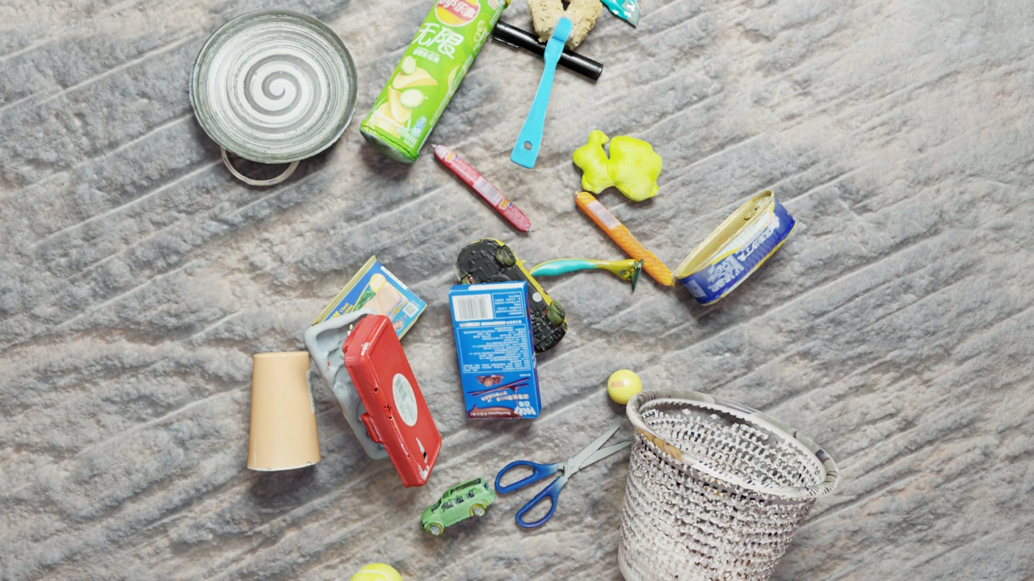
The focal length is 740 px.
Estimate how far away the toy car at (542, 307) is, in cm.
84.3
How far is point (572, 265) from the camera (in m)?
0.847
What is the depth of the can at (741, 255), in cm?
85.4
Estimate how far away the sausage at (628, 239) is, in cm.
86.7
